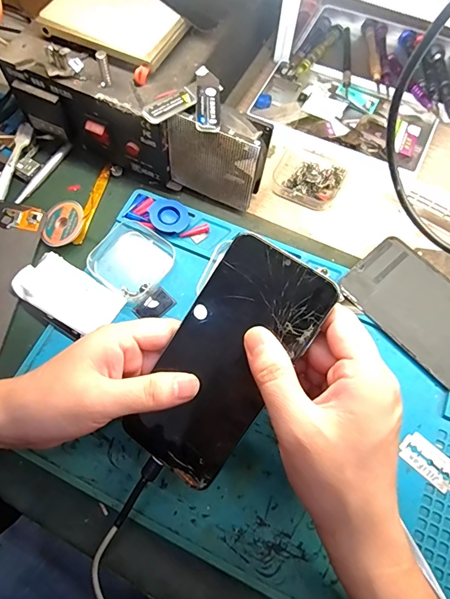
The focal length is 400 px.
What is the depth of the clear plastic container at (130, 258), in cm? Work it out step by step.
Edge pixels: (154, 232), (108, 288)
Real span across the view: about 6.5 cm
Apparent span = sqrt((154 - 108)^2 + (288 - 232)^2) = 72 px
Distance = focal length * real span / apparent span = 400 * 6.5 / 72 = 36.1 cm
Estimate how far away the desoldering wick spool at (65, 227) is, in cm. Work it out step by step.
Edge pixels: (62, 202), (61, 247)
Real span across the view: about 4.1 cm
Apparent span = sqrt((62 - 61)^2 + (247 - 202)^2) = 45 px
Distance = focal length * real span / apparent span = 400 * 4.1 / 45 = 36.4 cm
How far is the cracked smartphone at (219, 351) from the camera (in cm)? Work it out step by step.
Edge pixels: (291, 254), (161, 462)
Real span across the view: about 15.4 cm
Apparent span = sqrt((291 - 161)^2 + (462 - 254)^2) = 245 px
Distance = focal length * real span / apparent span = 400 * 15.4 / 245 = 25.1 cm
